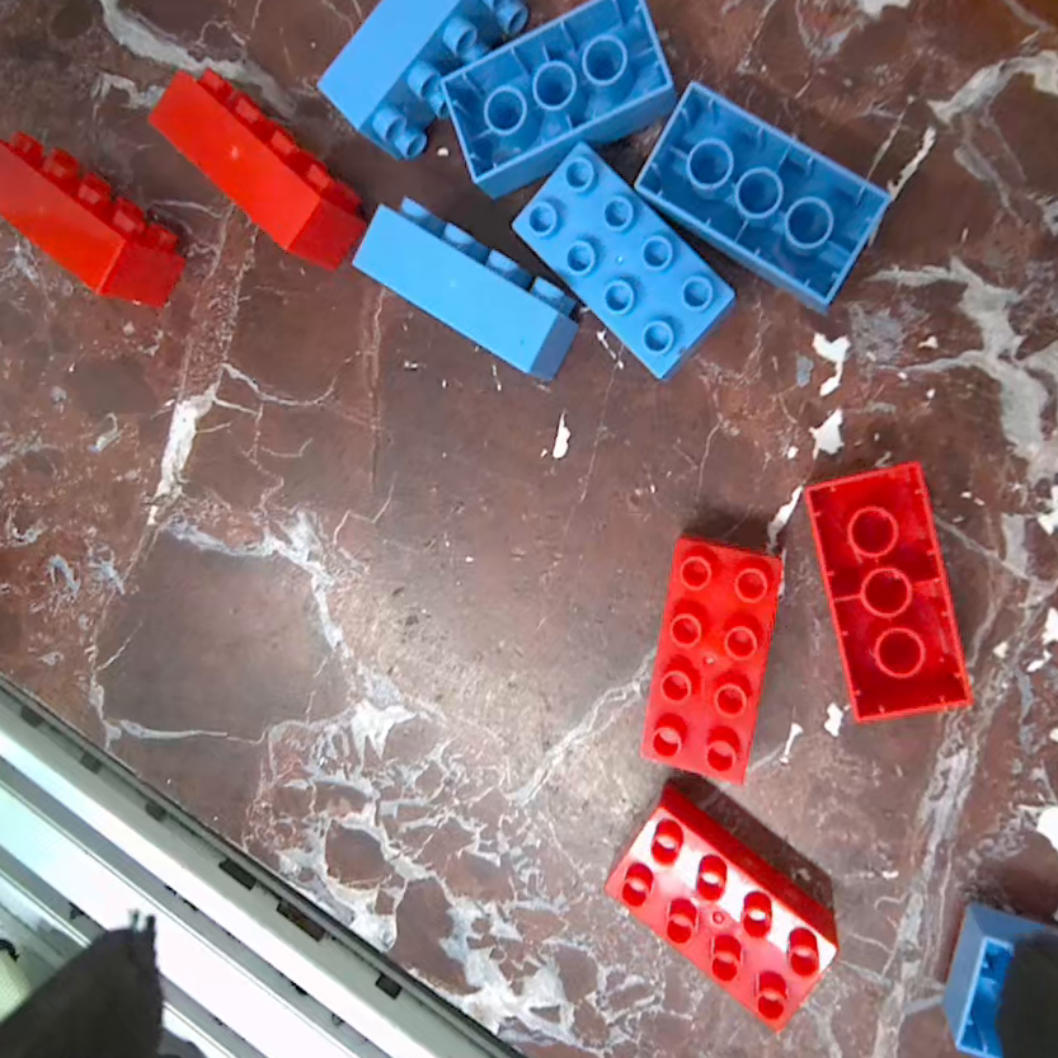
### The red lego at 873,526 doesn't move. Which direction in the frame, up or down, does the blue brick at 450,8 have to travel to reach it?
down

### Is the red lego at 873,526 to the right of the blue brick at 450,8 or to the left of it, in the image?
right

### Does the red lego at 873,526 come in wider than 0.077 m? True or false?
False.

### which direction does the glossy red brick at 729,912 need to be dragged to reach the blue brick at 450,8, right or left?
left

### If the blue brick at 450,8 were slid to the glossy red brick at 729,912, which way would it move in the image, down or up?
down

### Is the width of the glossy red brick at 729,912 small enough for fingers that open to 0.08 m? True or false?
True.

